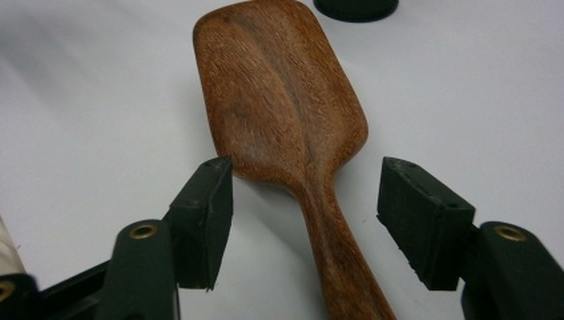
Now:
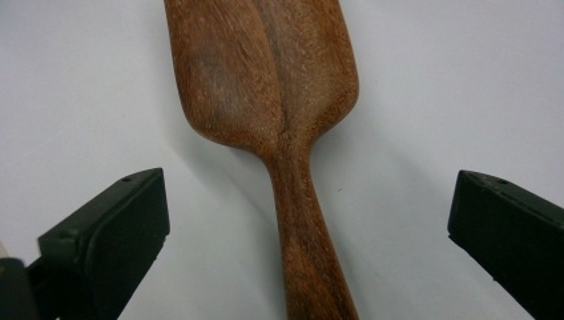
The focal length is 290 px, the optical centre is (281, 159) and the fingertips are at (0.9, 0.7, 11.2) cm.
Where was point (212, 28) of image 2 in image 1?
[240, 88]
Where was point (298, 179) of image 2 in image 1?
[327, 203]
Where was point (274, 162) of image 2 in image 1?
[303, 190]
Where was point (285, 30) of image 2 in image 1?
[300, 84]
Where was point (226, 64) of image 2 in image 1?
[255, 113]
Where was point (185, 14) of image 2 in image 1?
[218, 80]
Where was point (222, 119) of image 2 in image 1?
[254, 157]
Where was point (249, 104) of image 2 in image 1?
[277, 142]
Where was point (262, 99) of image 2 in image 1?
[288, 137]
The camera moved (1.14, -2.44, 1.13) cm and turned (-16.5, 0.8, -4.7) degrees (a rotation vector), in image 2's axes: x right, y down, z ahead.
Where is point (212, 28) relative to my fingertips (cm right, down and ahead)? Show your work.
Same point in image 1: (240, 88)
Lens distortion: small
Corrected for the turn = (240, 88) rotated by (16.5, -0.8, 4.7) degrees = (241, -14)
Parallax in y = -14 − 28 = -42 px
Pixels from centre = -14 − 159 = -173 px
Depth = (focal length × move down − pixels from centre × move ahead) / parallax = (290 × (-2.44) − (-173) × 1.13) / (-42) = (-707.6 − (-195.49)) / (-42) = -512.11 / (-42) = 12.2 cm
Right of the camera = (x − centre x) × depth / focal length = (212 − 281) × 12.2 / 290 = -2.9 cm
Down from the camera = (y − centre y) × depth / focal length = (28 − 159) × 12.2 / 290 = -5.5 cm
Offset = (right, down, depth) − fingertips = (-2.9, -5.5, 12.2) − (0.9, 0.7, 11.2) = (-3.8, -6.2, 1.0) cm
Between the fingers? no
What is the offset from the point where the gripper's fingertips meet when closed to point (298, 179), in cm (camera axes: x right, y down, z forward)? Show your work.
Same point in image 1: (327, 203)
Lens distortion: small
Corrected for the turn = (327, 203) rotated by (16.5, -0.8, 4.7) degrees = (322, 122)
Parallax in y = 122 − 179 = -57 px
Pixels from centre = 122 − 159 = -37 px
Depth = (focal length × move down − pixels from centre × move ahead) / parallax = (290 × (-2.44) − (-37) × 1.13) / (-57) = (-707.6 − (-41.81)) / (-57) = -665.79 / (-57) = 11.7 cm
Right of the camera = (x − centre x) × depth / focal length = (298 − 281) × 11.7 / 290 = 0.7 cm
Down from the camera = (y − centre y) × depth / focal length = (179 − 159) × 11.7 / 290 = 0.8 cm
Offset = (right, down, depth) − fingertips = (0.7, 0.8, 11.7) − (0.9, 0.7, 11.2) = (-0.2, 0.1, 0.5) cm
Between the fingers? yes
